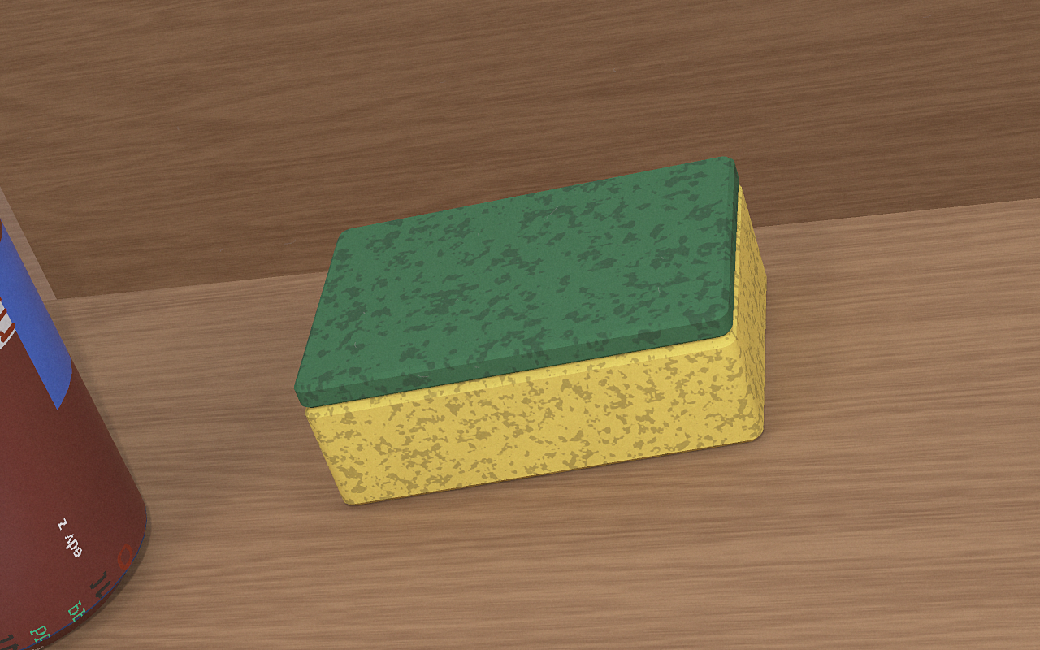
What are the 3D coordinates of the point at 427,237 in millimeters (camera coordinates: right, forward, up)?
(-21, 498, 20)

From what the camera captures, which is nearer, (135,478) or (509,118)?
(135,478)

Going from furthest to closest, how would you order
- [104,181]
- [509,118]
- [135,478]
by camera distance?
1. [104,181]
2. [509,118]
3. [135,478]

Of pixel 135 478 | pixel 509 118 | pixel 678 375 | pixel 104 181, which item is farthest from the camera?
pixel 104 181

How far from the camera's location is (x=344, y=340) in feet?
1.55

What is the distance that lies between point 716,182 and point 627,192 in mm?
20

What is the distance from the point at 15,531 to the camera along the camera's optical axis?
0.45 meters

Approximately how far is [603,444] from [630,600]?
42mm

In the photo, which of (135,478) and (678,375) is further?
(135,478)

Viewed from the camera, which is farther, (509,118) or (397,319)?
(509,118)

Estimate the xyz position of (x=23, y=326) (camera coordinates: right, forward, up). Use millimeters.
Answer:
(-101, 449, 0)

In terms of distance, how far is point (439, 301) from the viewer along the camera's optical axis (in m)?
0.47

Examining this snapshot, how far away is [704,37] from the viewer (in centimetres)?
79.8

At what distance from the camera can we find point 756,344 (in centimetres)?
47.2

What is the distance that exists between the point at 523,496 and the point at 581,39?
37.0 centimetres

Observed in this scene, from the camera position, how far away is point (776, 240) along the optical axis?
51.9cm

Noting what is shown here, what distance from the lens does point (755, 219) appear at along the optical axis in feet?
2.76

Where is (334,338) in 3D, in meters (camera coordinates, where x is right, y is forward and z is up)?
(-0.040, 0.475, -0.003)

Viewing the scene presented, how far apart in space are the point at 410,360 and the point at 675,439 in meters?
0.06

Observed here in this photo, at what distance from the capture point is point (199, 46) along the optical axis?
85.5 centimetres

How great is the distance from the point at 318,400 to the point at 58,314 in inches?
5.90

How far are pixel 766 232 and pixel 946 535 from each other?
0.396 ft

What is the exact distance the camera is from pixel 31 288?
45.9cm
